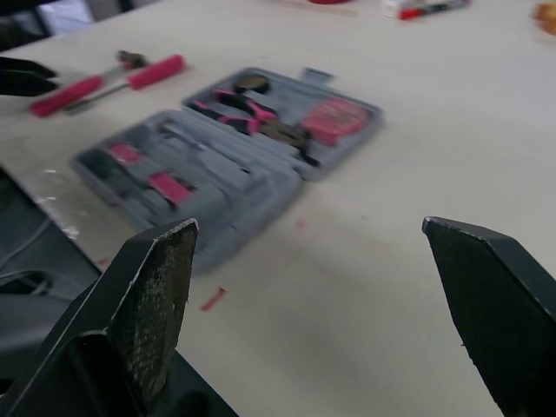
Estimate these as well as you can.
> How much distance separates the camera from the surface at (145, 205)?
~0.274 m
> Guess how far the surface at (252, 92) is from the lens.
~0.386 m
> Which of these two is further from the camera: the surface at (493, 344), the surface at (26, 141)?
the surface at (26, 141)
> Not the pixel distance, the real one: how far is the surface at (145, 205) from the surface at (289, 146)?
~0.132 m
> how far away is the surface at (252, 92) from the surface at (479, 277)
~0.353 m
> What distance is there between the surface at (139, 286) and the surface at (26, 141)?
~0.446 m
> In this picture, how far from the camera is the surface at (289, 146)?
~0.303 m
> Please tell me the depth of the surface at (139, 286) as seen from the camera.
~0.064 m
